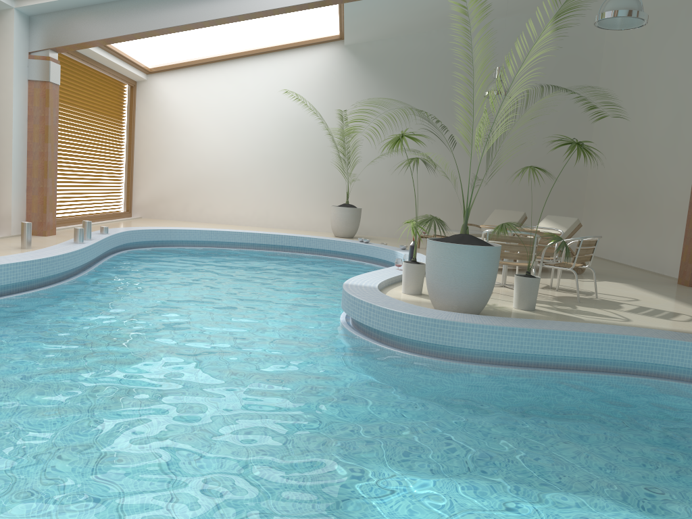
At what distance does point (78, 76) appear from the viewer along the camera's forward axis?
435 inches

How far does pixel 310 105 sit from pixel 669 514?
11.8 metres

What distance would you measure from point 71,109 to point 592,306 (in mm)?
9405

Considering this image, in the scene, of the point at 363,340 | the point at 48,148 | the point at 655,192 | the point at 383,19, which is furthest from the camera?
the point at 383,19

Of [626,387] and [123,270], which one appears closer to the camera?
[626,387]

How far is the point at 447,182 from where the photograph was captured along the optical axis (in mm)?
13536

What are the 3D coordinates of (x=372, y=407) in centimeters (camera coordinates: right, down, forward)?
(16, 89, 362)

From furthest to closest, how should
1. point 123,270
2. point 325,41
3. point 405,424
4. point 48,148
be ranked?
point 325,41, point 48,148, point 123,270, point 405,424

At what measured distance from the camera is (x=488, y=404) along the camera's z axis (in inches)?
151

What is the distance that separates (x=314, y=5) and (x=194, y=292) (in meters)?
4.50

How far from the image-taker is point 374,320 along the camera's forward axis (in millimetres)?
5113

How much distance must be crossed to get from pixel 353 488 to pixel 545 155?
12.2 meters

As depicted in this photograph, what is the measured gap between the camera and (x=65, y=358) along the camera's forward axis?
13.4 ft

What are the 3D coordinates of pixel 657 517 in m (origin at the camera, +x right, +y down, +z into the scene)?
(1.34, 1.11, 2.58)

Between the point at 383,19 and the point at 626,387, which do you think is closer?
the point at 626,387

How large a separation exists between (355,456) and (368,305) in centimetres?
232

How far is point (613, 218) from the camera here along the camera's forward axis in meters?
12.1

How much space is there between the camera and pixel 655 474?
3.01 metres

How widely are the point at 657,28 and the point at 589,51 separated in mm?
2366

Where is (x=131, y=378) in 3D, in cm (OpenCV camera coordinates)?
(-135, 75, 378)

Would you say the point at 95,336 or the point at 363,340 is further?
the point at 363,340

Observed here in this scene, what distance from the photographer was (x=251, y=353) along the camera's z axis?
4.55 m

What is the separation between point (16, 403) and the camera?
128 inches
